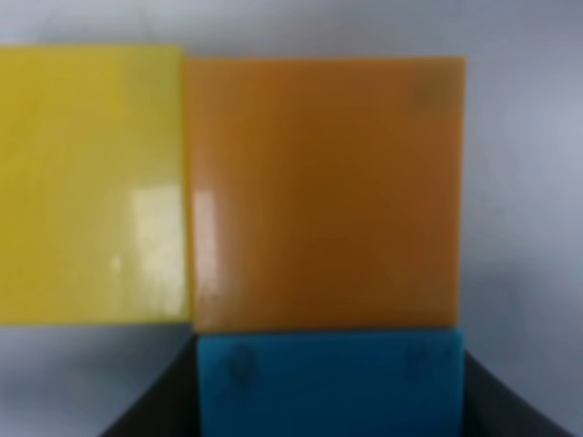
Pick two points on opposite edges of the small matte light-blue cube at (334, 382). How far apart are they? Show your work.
True size ≈ 4.3 cm
Edges: (199, 382), (462, 382)
Size in the image = 462 - 199 = 263 px
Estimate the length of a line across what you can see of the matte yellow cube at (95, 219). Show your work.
True size ≈ 4.7 cm
Edges: (95, 45), (95, 324)
Size in the image = 324 - 45 = 279 px
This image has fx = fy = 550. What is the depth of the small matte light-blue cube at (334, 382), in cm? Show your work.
Depth = focal length * true size / size in the image = 550 * 4.3 / 263 = 9.0 cm
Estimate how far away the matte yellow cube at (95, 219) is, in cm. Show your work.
Depth = focal length * true size / size in the image = 550 * 4.7 / 279 = 9.3 cm
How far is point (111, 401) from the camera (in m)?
0.120
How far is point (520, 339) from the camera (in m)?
0.116
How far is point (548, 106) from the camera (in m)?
0.109
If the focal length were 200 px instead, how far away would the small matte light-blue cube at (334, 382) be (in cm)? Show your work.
Depth = focal length * true size / size in the image = 200 * 4.3 / 263 = 3.3 cm
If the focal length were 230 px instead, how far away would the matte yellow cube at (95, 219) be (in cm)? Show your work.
Depth = focal length * true size / size in the image = 230 * 4.7 / 279 = 3.9 cm
